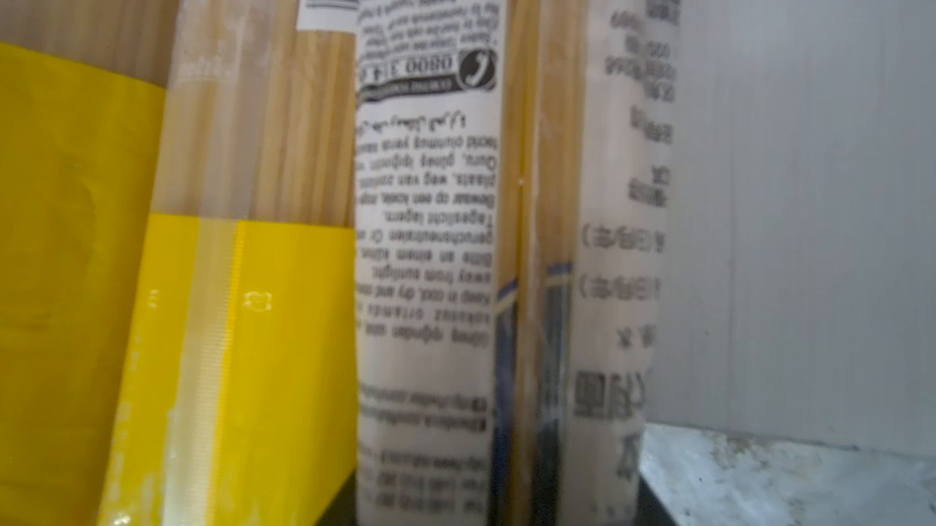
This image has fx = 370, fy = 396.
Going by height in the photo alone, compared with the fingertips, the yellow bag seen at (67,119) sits higher.
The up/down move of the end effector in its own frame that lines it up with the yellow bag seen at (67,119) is 67 mm up.
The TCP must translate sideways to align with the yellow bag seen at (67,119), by 113 mm to the left.
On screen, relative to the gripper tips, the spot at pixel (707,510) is lower.
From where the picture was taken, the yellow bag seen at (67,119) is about 99 mm away.
